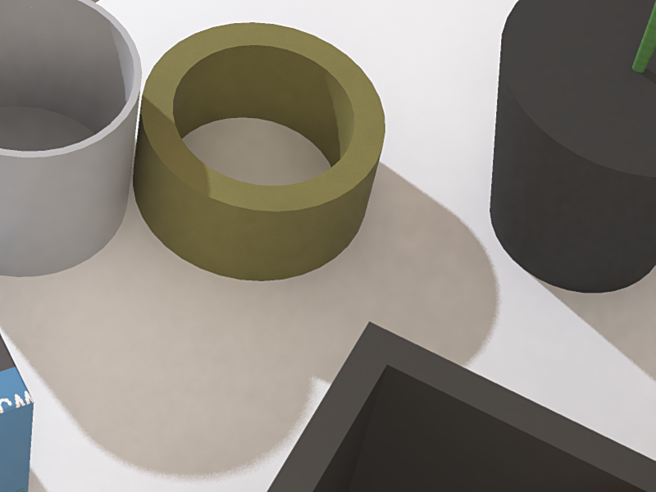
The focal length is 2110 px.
- In terms of depth, which comes first from the camera: pixel (421, 416) or pixel (441, 132)? Answer in a sentence.
- Of the two, pixel (421, 416) and pixel (441, 132), the one nearest the camera is pixel (421, 416).
- Work out how far pixel (291, 70) is from the camera's viewpoint. Answer in a sentence.
- Along the camera's viewing axis, pixel (291, 70) is 905 millimetres out.
- Is pixel (344, 389) further back in the scene than pixel (361, 74)? Return a boolean.
- false
- Pixel (40, 118) is how far from the camera? Answer in a sentence.
- Judging by eye, pixel (40, 118) is 911 millimetres from the camera.
- Depth estimate for pixel (529, 384), please. Answer in a sentence.
- Pixel (529, 384) is at a depth of 870 millimetres.
